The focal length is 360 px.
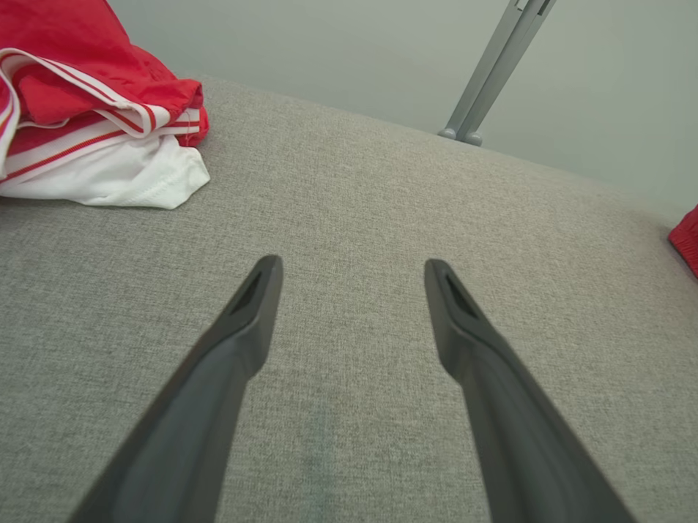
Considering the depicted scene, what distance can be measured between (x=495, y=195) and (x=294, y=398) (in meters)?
0.25

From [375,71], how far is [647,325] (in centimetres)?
50.6

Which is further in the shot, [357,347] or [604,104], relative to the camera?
[604,104]

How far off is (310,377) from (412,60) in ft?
1.86

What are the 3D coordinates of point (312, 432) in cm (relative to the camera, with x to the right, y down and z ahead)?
(-1.6, 7.5, 15.8)

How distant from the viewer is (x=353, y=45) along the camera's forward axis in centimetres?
53.1

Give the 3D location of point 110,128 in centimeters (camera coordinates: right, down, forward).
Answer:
(-13.4, -7.5, 19.2)

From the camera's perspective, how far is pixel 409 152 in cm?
32.8

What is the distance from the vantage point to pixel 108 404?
14.3 centimetres

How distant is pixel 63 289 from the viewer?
0.16 metres

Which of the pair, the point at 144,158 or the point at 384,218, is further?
the point at 384,218

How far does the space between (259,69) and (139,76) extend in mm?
328

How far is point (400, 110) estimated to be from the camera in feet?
2.09

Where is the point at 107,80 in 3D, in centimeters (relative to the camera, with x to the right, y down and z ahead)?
(-13.3, -10.0, 18.6)

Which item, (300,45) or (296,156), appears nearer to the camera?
(296,156)

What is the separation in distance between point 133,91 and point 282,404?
18.8cm

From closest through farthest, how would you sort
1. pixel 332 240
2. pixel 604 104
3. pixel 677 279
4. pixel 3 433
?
pixel 3 433 < pixel 332 240 < pixel 677 279 < pixel 604 104

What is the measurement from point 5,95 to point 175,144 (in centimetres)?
8.5

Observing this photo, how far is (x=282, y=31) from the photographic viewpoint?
0.50 metres

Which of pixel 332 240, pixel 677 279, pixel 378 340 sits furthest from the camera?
pixel 677 279

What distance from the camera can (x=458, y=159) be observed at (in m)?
0.35

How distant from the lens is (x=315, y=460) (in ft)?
0.50

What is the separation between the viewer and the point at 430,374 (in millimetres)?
190
